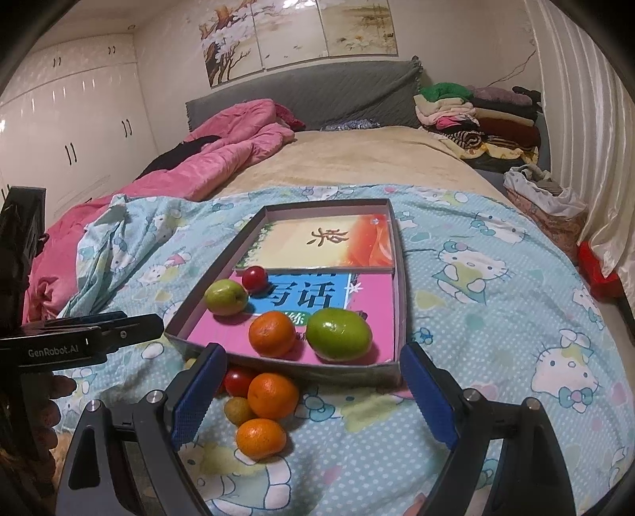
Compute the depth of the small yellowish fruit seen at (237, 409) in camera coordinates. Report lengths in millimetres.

around 169 mm

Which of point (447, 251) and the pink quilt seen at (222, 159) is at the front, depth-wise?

point (447, 251)

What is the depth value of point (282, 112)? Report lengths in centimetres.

around 161.8 cm

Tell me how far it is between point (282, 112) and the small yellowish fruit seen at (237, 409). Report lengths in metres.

around 2.045 m

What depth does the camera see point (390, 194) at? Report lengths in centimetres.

around 44.7 cm

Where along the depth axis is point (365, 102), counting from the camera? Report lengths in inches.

around 60.5 in

